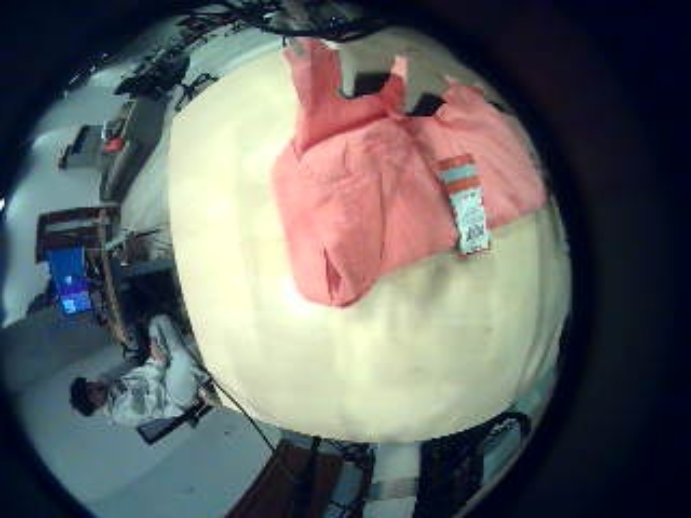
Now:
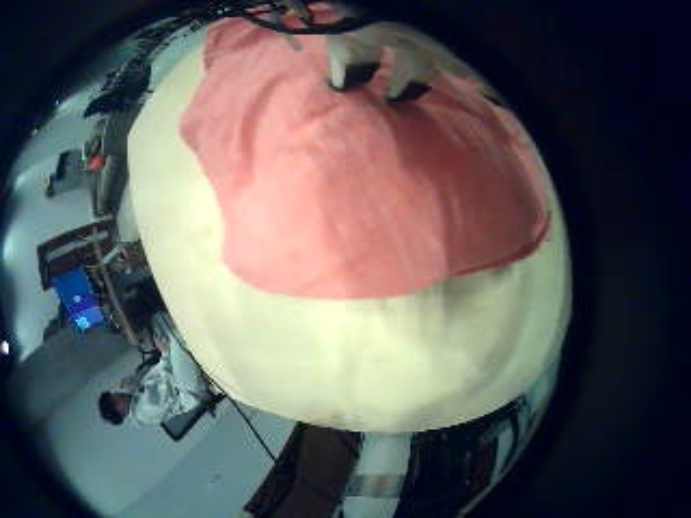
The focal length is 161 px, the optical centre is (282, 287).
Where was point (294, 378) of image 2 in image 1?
[337, 390]
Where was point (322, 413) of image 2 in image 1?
[351, 424]
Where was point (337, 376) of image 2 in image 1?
[382, 385]
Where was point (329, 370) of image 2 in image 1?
[376, 379]
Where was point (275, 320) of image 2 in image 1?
[338, 332]
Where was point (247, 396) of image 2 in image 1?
[265, 410]
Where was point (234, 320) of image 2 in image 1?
[287, 330]
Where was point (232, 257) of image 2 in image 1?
[333, 268]
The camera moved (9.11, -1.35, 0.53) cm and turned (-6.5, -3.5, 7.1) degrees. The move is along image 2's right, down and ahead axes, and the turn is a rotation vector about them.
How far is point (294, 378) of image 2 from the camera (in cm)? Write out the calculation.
Match in image 1: (337, 390)
Lens distortion: too large to triangulate
Depth ≈ 20.7 cm
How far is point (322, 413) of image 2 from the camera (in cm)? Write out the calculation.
Match in image 1: (351, 424)
Lens distortion: too large to triangulate
Depth ≈ 21.7 cm
